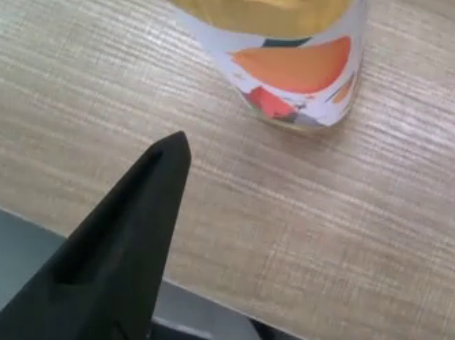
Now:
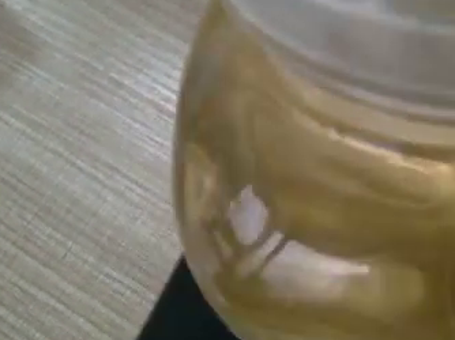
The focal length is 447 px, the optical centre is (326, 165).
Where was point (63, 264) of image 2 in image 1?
[97, 68]
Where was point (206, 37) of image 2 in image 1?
out of view
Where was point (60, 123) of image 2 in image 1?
out of view
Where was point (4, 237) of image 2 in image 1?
[50, 56]
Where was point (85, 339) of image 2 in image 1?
[124, 114]
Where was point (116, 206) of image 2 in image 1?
[127, 22]
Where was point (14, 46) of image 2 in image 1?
out of view
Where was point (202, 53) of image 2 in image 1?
out of view
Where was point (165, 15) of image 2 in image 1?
out of view
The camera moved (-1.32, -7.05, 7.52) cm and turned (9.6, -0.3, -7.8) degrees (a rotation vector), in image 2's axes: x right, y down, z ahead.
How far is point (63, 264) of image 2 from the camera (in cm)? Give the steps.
In image 1: (97, 68)
Lens distortion: small
Without the rotation = (97, 68) rotated by (-9.6, 0.3, 7.8) degrees = (116, 115)
Disparity in y = 115 - 264 = -149 px
Pixels from centre = 115 - 165 = -50 px
Depth = (focal length × move down - pixels from centre × move ahead) / disparity = (447 × (-7.05) - (-50) × 7.52) / (-149) = (-3151.35 - (-376)) / (-149) = -2775.35 / (-149) = 18.6 cm
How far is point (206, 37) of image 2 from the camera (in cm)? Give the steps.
In image 1: out of view, so can't triangulate
Depth by eye ≈ 21.2 cm
